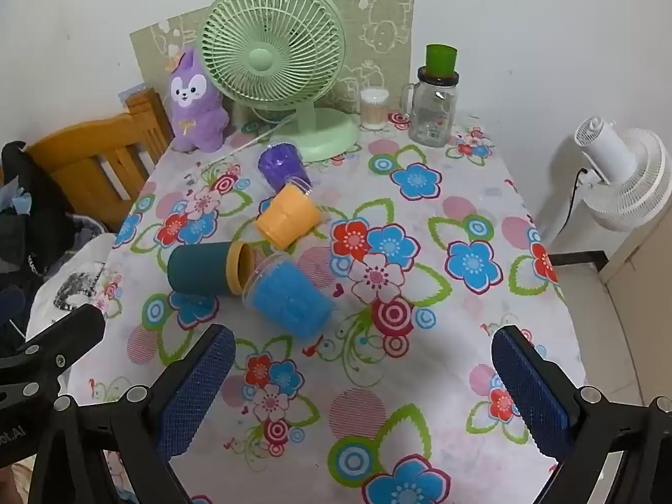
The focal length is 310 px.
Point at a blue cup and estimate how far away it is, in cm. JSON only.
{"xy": [279, 291], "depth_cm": 30.9}
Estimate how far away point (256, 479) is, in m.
0.23
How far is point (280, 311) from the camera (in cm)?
30.9
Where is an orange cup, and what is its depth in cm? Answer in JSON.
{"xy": [290, 214], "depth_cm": 38.6}
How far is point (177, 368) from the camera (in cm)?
7.7
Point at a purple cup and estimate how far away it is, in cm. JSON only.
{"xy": [279, 162], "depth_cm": 44.9}
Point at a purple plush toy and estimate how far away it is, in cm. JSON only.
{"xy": [198, 114], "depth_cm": 51.9}
